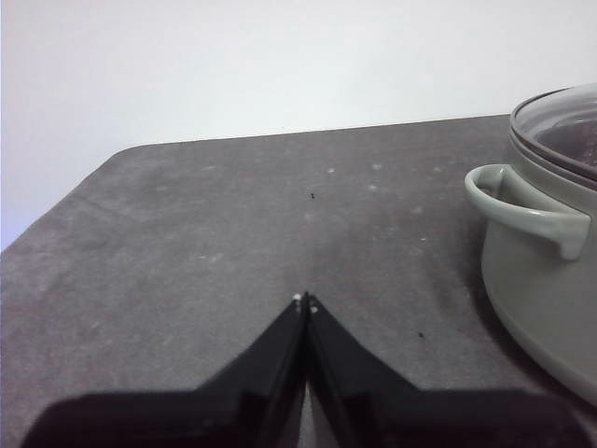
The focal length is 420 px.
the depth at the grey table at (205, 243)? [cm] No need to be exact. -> 44 cm
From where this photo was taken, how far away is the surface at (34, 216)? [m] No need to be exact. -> 0.81 m
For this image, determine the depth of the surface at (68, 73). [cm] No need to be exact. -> 70 cm
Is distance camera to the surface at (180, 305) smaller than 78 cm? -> Yes
